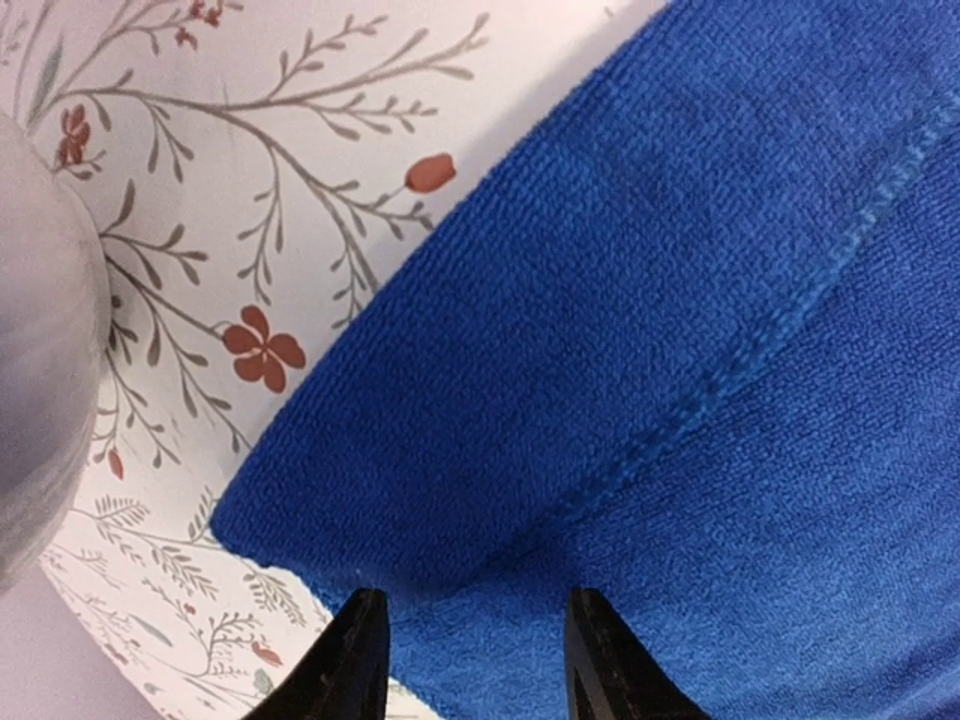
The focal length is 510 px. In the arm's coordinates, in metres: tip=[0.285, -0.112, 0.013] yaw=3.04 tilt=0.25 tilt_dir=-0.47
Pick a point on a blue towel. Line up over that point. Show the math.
Blue towel: pixel (657, 375)
Spot straight below the gripper: (485, 584)
Gap right in the image ~ 0.028 m
Gap up in the image ~ 0.051 m
Image right, in the arm's axes = (cos(yaw), sin(yaw)) = (cos(3.04), sin(3.04)) = (-0.995, 0.101)
Image up, in the arm's axes = (-sin(yaw), cos(yaw)) = (-0.101, -0.995)
Move = gap right * image right + gap up * image up = 0.028 * (-0.995, 0.101) + 0.051 * (-0.101, -0.995) = (-0.033, -0.048) m
Target = tip + move = (0.285, -0.112) + (-0.033, -0.048) = (0.252, -0.160) m
Distance to move = sqrt((-0.033)**2 + (-0.048)**2) = 0.058 m
Lined up already (within 0.02 m)? 0.058 >= 0.02, so no
